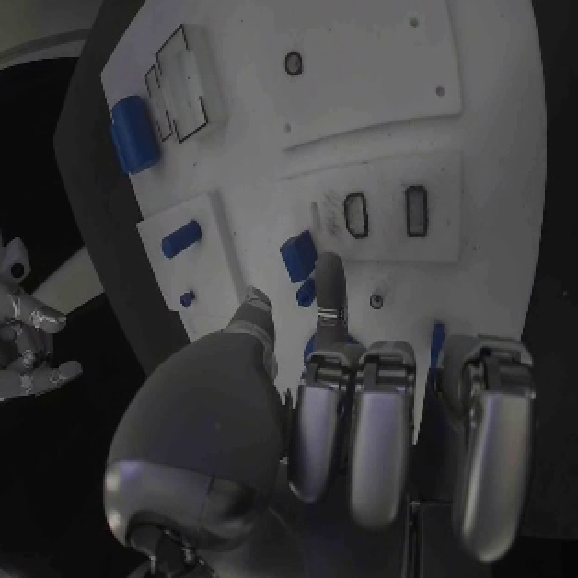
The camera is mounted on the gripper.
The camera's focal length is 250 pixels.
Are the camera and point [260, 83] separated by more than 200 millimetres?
no
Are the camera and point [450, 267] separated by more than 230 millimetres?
no
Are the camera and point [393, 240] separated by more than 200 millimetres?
no
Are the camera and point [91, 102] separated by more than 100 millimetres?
yes
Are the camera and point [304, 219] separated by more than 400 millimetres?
no
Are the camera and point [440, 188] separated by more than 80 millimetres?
yes
